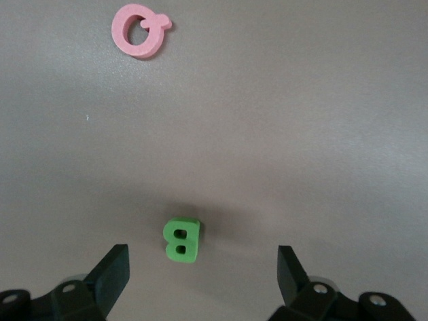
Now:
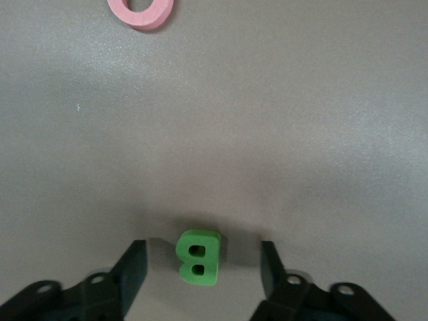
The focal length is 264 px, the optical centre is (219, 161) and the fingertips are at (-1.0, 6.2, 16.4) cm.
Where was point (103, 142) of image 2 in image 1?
[106, 146]
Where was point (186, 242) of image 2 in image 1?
[171, 227]
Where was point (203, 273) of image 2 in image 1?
[185, 252]
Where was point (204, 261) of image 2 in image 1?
[185, 242]
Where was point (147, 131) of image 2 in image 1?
[142, 137]
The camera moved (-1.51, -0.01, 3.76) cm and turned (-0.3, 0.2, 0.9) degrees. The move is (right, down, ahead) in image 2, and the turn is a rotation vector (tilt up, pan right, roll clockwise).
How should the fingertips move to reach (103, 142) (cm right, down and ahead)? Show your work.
In image 1: (106, 146)
Lens distortion: small
Without the rotation = (106, 146) rotated by (0.3, -0.2, -0.9) degrees = (105, 146)
Parallax in y = 146 − 142 = 4 px, too small to triangulate
Depth by eye ≈ 15.2 cm
Right of the camera = (x − centre x) × depth / focal length = (103 − 219) × 15.2 / 264 = -6.7 cm
Down from the camera = (y − centre y) × depth / focal length = (142 − 161) × 15.2 / 264 = -1.1 cm
From the fingertips = (right, down, depth) − fingertips = (-6.7, -1.1, 15.2) − (-1.0, 6.2, 16.4) = (-5.7, -7.3, -1.2) cm
If I closed now, would that point be between the fingertips? no
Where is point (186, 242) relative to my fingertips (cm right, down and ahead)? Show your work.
In image 1: (171, 227)
Lens distortion: small
Without the rotation = (171, 227) rotated by (0.3, -0.2, -0.9) degrees = (171, 226)
Parallax in y = 226 − 242 = -16 px
Pixels from centre = 226 − 161 = 65 px
Depth = (focal length × move down − pixels from centre × move ahead) / parallax = (264 × (-0.01) − 65 × 3.76) / (-16) = (-2.64 − 244.4) / (-16) = -247.04 / (-16) = 15.4 cm
Right of the camera = (x − centre x) × depth / focal length = (186 − 219) × 15.4 / 264 = -1.9 cm
Down from the camera = (y − centre y) × depth / focal length = (242 − 161) × 15.4 / 264 = 4.7 cm
From the fingertips = (right, down, depth) − fingertips = (-1.9, 4.7, 15.4) − (-1.0, 6.2, 16.4) = (-0.9, -1.5, -1.0) cm
If I closed now, would that point be between the fingertips? maybe
